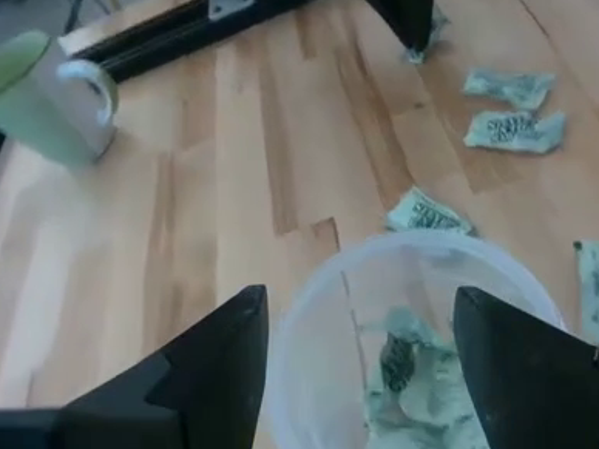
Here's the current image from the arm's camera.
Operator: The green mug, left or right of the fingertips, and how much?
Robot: 23.6 cm to the left, more or less.
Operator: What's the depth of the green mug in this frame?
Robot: About 39.6 cm from the camera.
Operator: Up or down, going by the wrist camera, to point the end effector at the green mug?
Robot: Shift up, then it points at the green mug.
